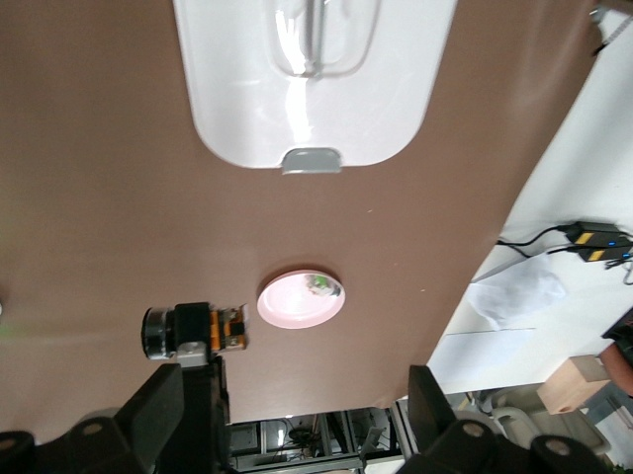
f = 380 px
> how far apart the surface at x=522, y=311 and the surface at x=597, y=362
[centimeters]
56.1
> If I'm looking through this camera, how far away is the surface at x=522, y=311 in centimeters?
100.3
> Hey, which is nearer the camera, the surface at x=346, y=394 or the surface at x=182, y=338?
surface at x=182, y=338
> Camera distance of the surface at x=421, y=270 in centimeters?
82.8
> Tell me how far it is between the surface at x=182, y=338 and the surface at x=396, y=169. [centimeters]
42.9
